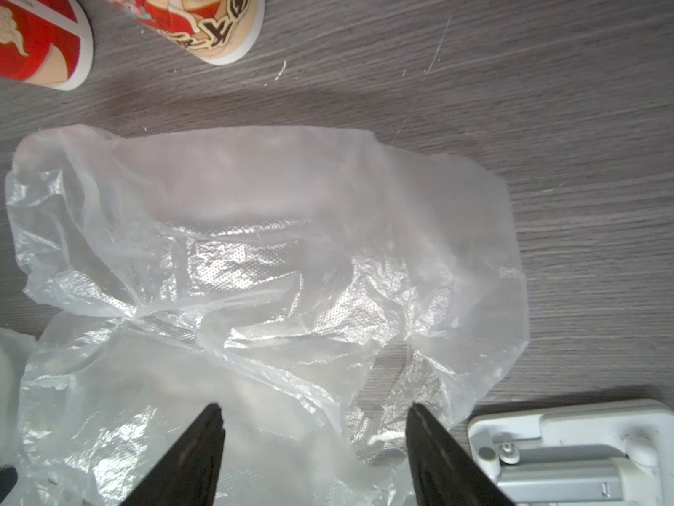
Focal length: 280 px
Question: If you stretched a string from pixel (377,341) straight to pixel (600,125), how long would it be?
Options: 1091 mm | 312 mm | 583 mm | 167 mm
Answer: 167 mm

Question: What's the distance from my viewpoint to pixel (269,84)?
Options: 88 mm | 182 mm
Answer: 182 mm

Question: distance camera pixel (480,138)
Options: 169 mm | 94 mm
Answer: 169 mm

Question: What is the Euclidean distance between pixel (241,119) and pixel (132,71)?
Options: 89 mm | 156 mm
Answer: 89 mm

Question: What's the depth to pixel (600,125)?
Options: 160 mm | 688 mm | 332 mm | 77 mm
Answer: 160 mm

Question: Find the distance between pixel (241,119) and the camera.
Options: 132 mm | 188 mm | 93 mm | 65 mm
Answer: 188 mm

